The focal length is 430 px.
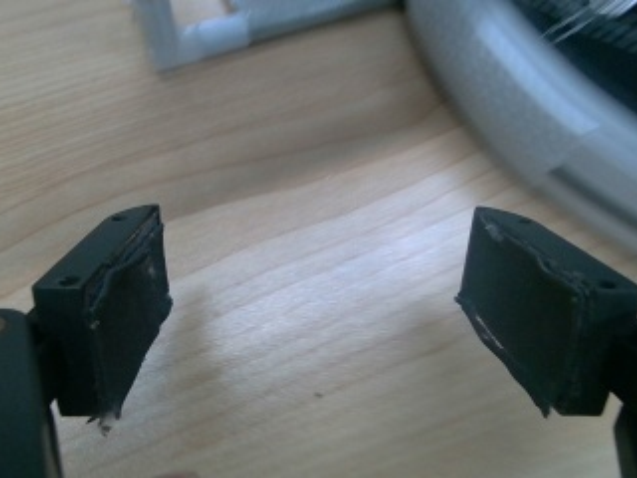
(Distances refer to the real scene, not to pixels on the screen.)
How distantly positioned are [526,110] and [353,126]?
5.1 cm

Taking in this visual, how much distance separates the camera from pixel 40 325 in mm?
67

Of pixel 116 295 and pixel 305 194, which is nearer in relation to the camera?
pixel 116 295

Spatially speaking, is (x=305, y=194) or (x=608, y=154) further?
(x=305, y=194)

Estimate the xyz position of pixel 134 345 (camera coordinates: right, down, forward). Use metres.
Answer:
(-0.036, 0.021, 0.082)

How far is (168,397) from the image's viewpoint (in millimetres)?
104

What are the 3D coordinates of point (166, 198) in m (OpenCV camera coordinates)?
(-0.046, -0.012, 0.129)

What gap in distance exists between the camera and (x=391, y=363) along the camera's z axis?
11.1cm

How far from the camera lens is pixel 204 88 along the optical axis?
148 mm

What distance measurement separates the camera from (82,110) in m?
0.142

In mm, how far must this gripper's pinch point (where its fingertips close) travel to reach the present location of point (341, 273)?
21

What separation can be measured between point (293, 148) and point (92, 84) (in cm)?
7.6

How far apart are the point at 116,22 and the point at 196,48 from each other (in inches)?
1.57

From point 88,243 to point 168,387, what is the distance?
0.147 ft

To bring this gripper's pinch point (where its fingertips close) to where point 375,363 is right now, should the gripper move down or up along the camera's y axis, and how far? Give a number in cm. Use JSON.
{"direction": "down", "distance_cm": 3.6}

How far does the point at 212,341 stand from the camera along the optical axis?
0.111 meters

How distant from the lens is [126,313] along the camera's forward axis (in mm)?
79

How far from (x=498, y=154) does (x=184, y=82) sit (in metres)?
0.108

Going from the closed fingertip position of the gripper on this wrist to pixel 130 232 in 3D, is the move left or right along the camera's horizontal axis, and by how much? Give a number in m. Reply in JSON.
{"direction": "left", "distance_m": 0.035}

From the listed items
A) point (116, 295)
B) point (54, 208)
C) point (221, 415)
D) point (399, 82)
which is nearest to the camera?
point (116, 295)

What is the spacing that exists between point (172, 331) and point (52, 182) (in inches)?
2.50

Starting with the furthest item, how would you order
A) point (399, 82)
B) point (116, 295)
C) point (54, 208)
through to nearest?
point (399, 82) > point (54, 208) > point (116, 295)

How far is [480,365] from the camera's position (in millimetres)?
112

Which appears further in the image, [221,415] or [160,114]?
[160,114]

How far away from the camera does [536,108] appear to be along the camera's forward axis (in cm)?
11.7

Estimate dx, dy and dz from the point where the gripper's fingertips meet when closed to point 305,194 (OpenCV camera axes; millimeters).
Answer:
(-1, -9, 24)

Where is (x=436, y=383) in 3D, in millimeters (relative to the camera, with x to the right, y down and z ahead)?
(29, 36, 109)
